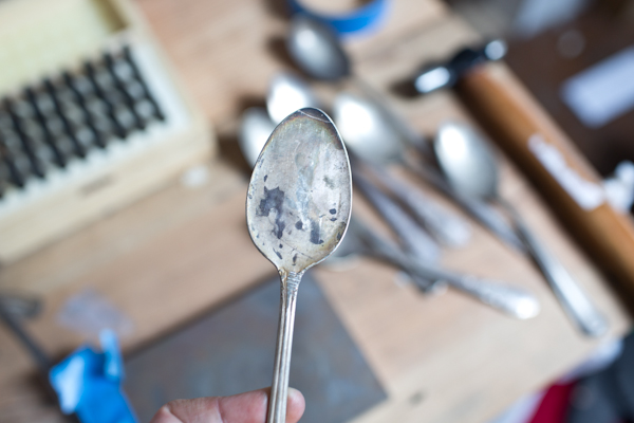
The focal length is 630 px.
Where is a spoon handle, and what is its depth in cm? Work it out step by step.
Position in the image: (461, 282)
Opposite edges: (351, 223), (537, 312)
Size in pixels = √((537 − 351)² + (312 − 223)²) = 206 px
Actual size ≈ 10.3 cm
Distance from the camera = focal length × actual size ÷ size in pixels = 630 × 10.3 ÷ 206 = 31.5 cm
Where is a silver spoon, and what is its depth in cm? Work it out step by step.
Position in the image: (483, 184)
Opposite edges: (441, 127), (601, 334)
Size in pixels = √((601 − 441)² + (334 − 127)²) = 262 px
Actual size ≈ 13.8 cm
Distance from the camera = focal length × actual size ÷ size in pixels = 630 × 13.8 ÷ 262 = 33.2 cm
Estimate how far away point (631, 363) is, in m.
0.42
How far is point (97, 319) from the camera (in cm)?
30.7
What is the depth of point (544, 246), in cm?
32.6
